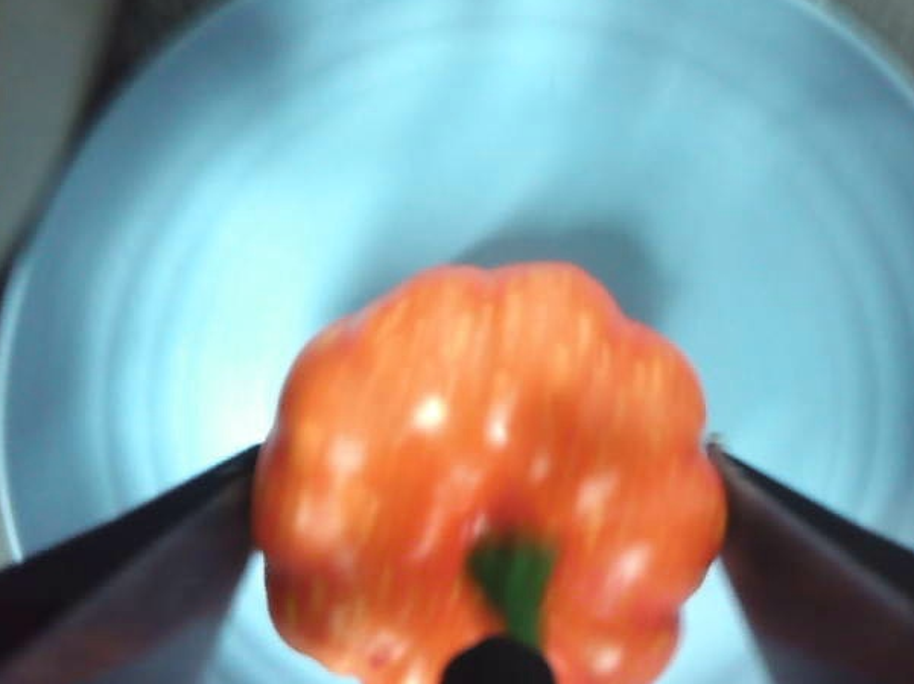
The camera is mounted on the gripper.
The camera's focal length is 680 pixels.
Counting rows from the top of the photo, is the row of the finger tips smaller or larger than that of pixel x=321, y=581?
The row number is smaller for the finger tips.
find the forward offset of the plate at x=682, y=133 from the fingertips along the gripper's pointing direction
Estimated 3.9cm.
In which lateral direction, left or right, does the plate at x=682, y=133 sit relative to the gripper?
Hmm, right.
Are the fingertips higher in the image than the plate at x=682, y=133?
No.
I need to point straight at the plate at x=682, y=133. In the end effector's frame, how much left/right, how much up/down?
Go 4.3cm right and 5.8cm up.
